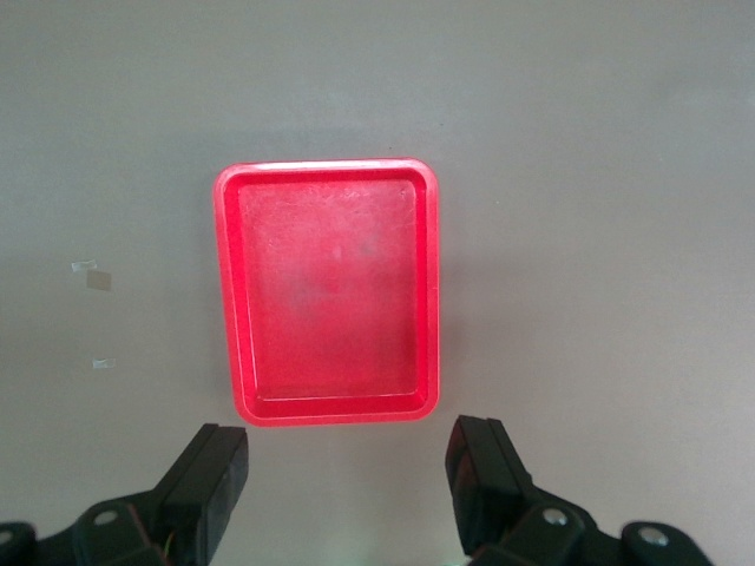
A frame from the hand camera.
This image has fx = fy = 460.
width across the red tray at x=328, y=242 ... 262mm.
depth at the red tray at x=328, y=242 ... 573mm.
